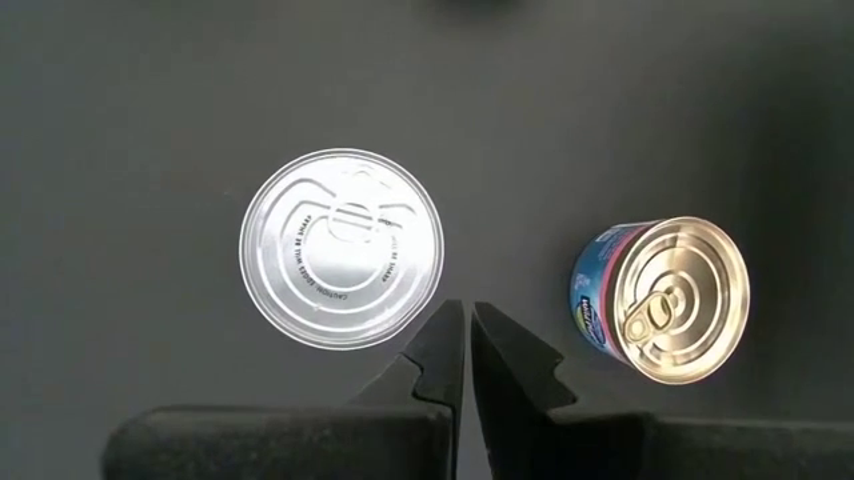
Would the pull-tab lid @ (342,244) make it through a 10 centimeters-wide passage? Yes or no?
Yes

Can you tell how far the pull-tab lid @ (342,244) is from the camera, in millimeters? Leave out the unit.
183

